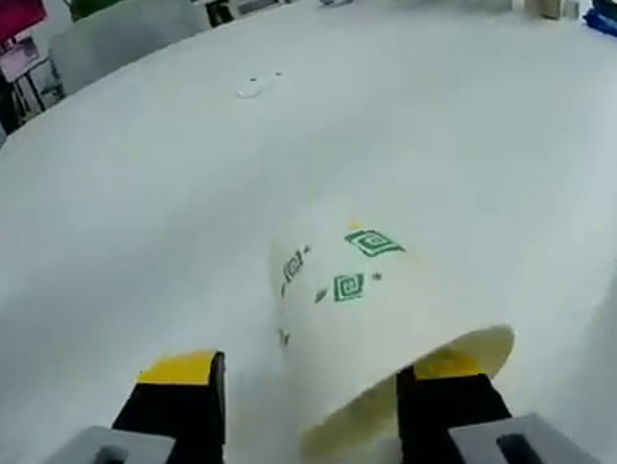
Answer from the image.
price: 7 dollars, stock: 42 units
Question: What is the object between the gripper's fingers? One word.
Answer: Cup

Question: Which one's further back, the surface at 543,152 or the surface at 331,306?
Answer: the surface at 543,152

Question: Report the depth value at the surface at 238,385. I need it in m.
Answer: 0.143 meters

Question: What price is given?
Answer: 7 dollars

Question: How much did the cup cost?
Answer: Can't tell from the photo.

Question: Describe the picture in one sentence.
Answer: A gripper with black and yellow fingers reaches around a white cup with green spiral designs, lying on its side on a white table.

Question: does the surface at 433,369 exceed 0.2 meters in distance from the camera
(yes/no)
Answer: no

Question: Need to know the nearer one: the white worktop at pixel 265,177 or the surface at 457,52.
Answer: the white worktop at pixel 265,177

